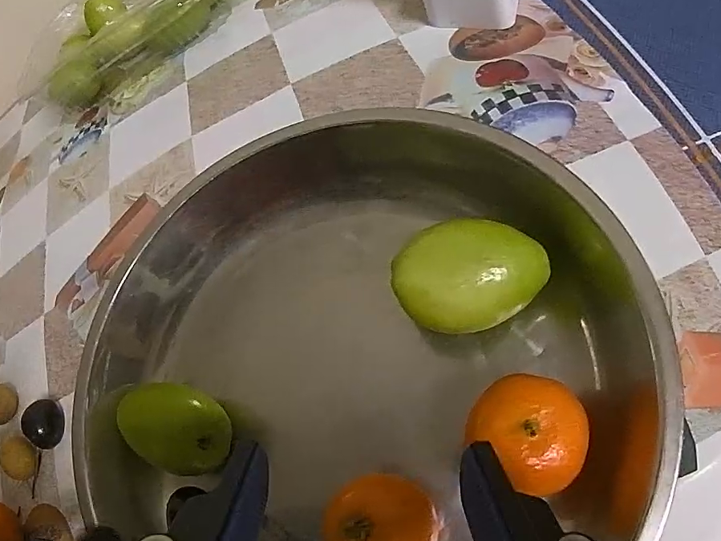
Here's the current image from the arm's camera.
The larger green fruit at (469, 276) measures 5.2 centimeters across.
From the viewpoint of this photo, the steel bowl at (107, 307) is 20.5 centimeters away.
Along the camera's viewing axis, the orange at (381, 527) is 14.1 centimeters out.
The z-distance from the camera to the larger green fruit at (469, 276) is 15.6 centimeters.
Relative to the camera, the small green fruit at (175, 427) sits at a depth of 17.6 centimeters.
